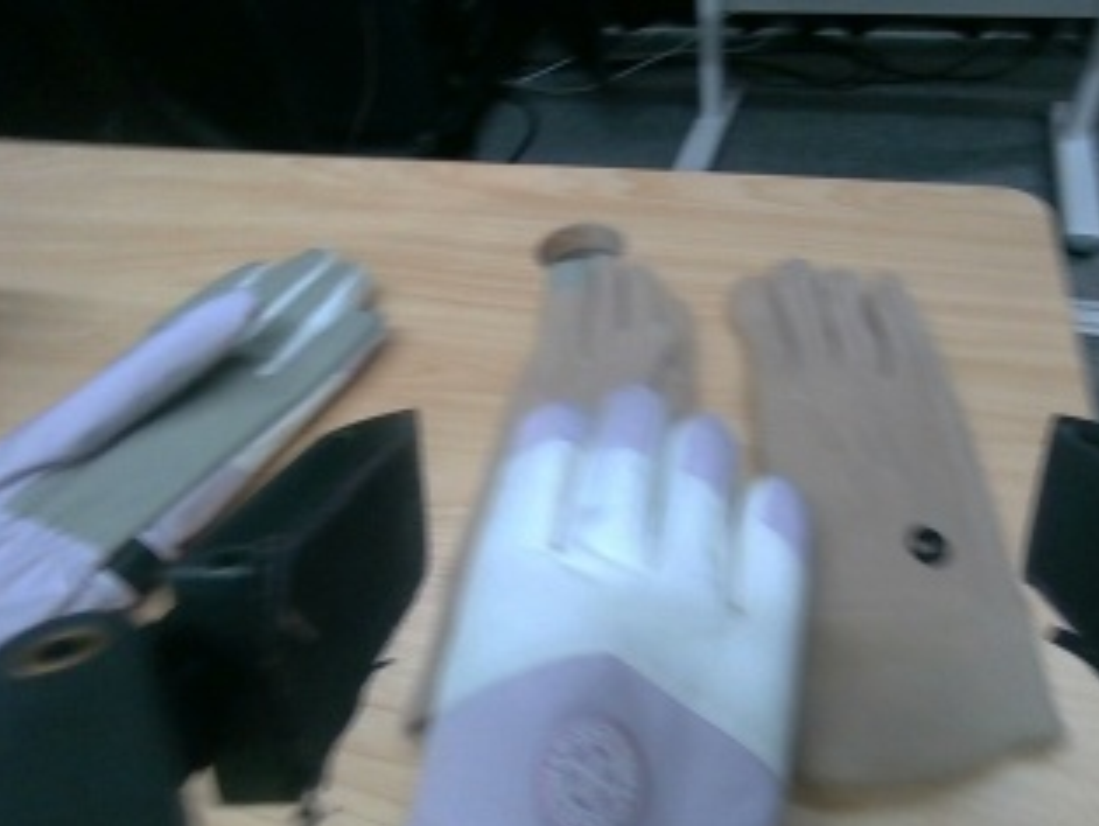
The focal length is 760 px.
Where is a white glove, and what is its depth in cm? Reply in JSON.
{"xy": [610, 726], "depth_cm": 20.3}
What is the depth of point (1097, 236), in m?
1.320
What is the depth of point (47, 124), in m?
1.359
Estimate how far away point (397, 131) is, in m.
1.621
